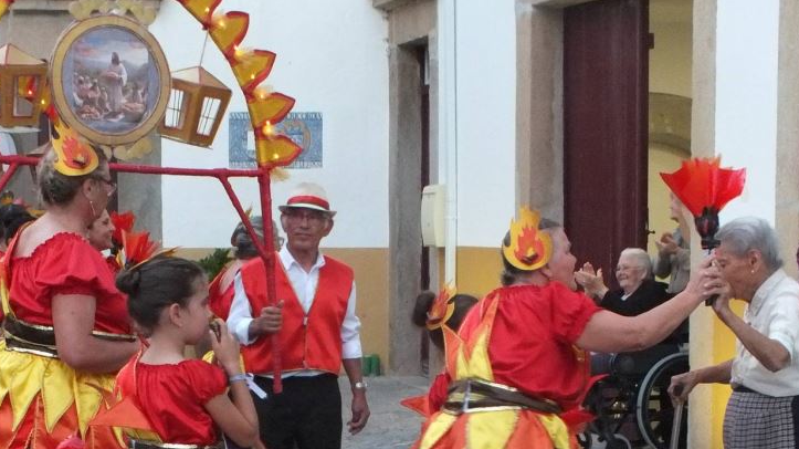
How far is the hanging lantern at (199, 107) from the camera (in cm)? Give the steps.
Edge pixels: (203, 67), (184, 144)
Physical size ≈ 28.3 cm
Apparent size = √((203 − 184)² + (144 − 67)²) = 79 px
Focal length ≈ 1700 px
Depth = focal length × physical size ÷ apparent size = 1700 × 28.3 ÷ 79 = 609.0 cm
